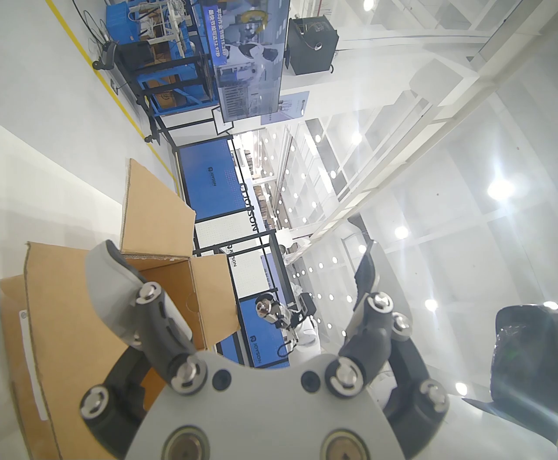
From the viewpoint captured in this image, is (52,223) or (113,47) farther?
(113,47)

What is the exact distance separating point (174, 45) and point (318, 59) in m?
1.990

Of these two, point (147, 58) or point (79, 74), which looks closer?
point (79, 74)

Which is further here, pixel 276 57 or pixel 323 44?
pixel 323 44

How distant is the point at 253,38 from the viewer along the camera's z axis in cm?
199.6

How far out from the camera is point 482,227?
3.739 meters

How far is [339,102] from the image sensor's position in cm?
365.3

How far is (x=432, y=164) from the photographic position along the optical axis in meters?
4.341

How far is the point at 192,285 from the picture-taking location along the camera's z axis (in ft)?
1.716

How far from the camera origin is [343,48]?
315.2 cm

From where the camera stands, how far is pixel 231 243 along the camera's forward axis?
1196mm

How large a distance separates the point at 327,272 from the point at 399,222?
269.1 centimetres

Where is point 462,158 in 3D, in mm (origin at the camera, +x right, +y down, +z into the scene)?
(4011, -1547, 4031)

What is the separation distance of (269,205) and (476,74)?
498.3 cm

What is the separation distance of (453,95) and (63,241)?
5184mm

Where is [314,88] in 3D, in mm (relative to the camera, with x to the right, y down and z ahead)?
(752, -2299, 3227)

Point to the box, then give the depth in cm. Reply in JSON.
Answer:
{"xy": [158, 245], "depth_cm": 31.9}

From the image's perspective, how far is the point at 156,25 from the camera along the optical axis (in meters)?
2.191
